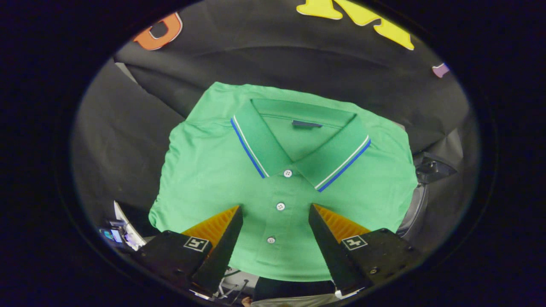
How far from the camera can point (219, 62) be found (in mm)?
401

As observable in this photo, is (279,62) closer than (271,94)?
No

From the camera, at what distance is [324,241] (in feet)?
0.265

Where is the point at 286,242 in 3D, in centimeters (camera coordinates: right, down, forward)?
(1.0, 11.1, 12.4)

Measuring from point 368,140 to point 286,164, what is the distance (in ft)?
0.353

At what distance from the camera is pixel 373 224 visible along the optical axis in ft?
0.390

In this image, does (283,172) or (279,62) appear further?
(279,62)

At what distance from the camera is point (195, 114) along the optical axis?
0.578 feet

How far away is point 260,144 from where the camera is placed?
0.496 feet

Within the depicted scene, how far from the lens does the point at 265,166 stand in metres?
0.146

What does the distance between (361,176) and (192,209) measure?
21.9 centimetres

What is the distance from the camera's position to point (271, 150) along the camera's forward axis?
15.0 centimetres

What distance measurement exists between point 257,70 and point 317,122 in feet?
1.604

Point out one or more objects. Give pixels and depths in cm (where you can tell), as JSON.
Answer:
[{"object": "small dark label", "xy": [306, 124], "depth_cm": 15.2}, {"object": "folded green polo shirt", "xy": [213, 171], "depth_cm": 15.5}, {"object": "dark cloth-covered bench", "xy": [128, 140]}]

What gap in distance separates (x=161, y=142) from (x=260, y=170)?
0.791 meters

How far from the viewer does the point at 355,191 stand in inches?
5.32

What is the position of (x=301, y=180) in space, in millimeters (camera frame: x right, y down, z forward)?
(26, 30, 143)
